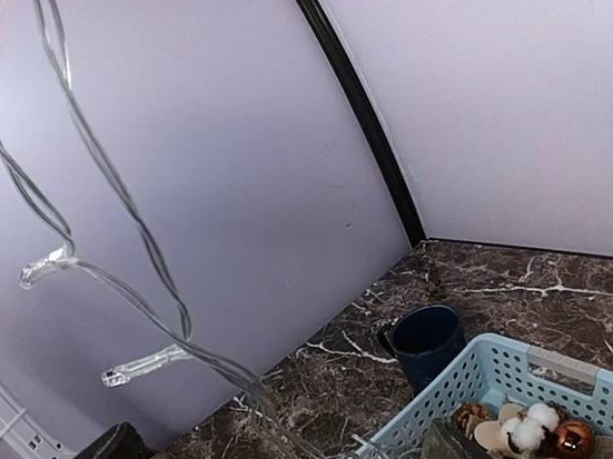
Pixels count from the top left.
Suppose the dark blue mug is slid to the left in the camera's view while the gripper stays still. Relative to the gripper, is the dark blue mug moving away from it or toward it?
=> toward it
After a vertical flip (top swapped with bottom), which half of the image would the dark blue mug be in, right or left?
=> right
